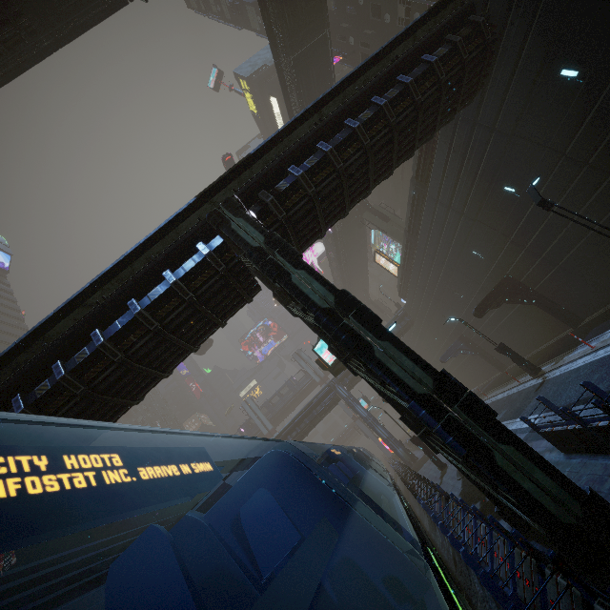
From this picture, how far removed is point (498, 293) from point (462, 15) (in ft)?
49.0

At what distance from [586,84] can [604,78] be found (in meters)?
0.52

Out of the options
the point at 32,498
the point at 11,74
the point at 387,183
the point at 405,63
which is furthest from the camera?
the point at 387,183

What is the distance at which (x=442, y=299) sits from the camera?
29875 mm

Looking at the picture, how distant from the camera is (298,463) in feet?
15.3

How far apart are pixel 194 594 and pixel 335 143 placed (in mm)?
11340

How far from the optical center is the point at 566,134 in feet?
41.7

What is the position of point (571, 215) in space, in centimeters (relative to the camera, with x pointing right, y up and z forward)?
(1284, 430, 1470)

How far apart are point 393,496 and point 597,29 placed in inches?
681

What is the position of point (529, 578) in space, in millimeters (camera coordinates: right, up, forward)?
(3783, -4602, 5141)

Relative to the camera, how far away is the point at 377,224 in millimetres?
34625

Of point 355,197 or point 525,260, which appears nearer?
point 355,197

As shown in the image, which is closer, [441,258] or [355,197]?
[355,197]

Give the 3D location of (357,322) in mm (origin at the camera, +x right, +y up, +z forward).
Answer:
(1295, -432, 7469)

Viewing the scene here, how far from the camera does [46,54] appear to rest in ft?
57.7

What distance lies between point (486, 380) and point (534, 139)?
28379 mm

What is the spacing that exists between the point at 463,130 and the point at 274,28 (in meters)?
16.1

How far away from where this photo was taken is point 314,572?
2174 millimetres

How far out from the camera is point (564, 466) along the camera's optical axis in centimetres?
809

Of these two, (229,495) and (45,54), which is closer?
(229,495)

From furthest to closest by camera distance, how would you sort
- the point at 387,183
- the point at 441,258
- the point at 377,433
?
the point at 387,183 > the point at 377,433 > the point at 441,258

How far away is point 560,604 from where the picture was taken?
4.27 meters

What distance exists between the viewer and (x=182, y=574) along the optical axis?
1624 millimetres
